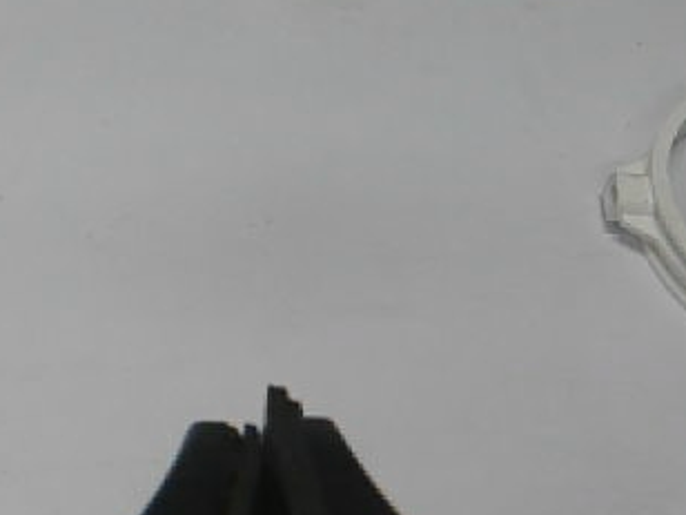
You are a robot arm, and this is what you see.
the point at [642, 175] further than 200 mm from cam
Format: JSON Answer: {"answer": true}
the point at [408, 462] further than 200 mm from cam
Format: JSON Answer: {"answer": true}
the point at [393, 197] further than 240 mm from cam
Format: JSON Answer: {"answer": true}
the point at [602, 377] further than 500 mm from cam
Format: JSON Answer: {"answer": false}
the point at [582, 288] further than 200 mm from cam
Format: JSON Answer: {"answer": true}
